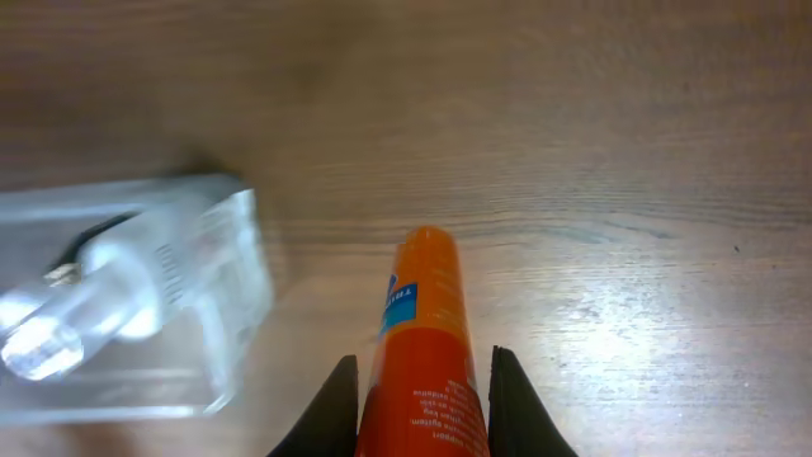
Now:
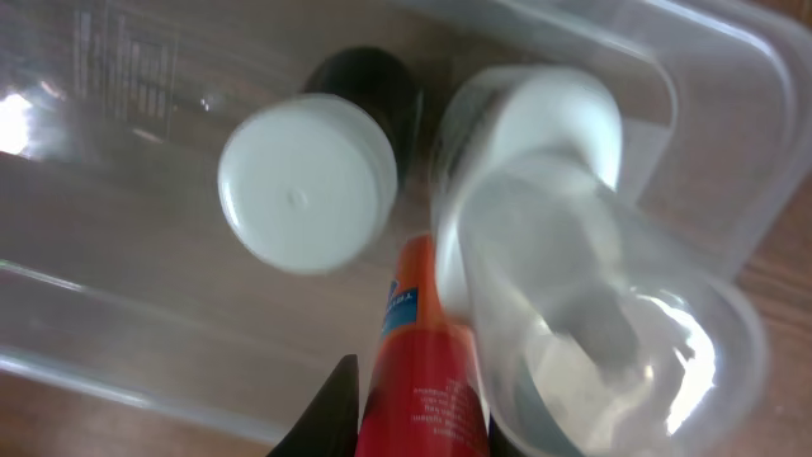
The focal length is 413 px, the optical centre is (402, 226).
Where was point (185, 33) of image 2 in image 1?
[58, 233]
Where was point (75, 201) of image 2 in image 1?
hidden
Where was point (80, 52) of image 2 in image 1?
[20, 261]
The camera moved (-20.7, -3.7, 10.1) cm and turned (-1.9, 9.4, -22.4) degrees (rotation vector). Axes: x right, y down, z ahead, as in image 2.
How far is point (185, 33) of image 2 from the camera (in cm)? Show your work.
Match in image 1: (58, 233)
Lens distortion: small
Corrected for the turn = (58, 233) rotated by (1.9, -9.4, 22.4) degrees = (-45, 50)
Disparity in x = -45 - 185 = -230 px
Pixels from centre = -45 - 402 = -447 px
Depth = (focal length * move right - pixels from centre * move ahead) / disparity = (413 * (-20.7) - (-447) * 10.1) / (-230) = (-8549.1 - (-4514.7)) / (-230) = -4034.4 / (-230) = 17.5 cm
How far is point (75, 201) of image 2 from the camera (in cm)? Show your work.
Match in image 1: hidden, so can't triangulate
Depth: about 20.0 cm
